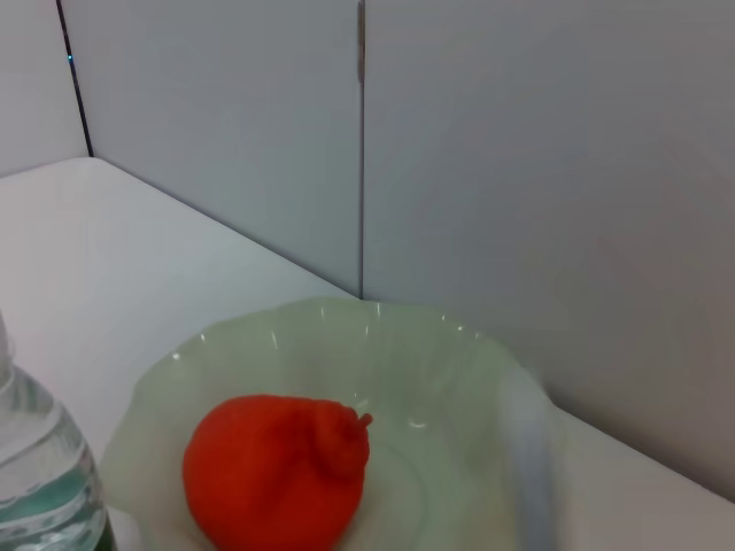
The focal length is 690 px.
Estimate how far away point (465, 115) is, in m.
0.400
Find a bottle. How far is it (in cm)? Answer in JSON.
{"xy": [35, 472], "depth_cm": 22.3}
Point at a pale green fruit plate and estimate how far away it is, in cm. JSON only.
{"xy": [447, 355], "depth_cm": 40.9}
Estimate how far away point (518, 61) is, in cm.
36.3
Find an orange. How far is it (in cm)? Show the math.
Pixel: (275, 472)
Opposite edges: (182, 472), (364, 472)
Apparent size = 364 - 182 = 182 px
Real size ~ 8.5 cm
Distance = focal length * real size / apparent size = 690 * 8.5 / 182 = 32.2 cm
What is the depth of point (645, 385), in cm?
38.9
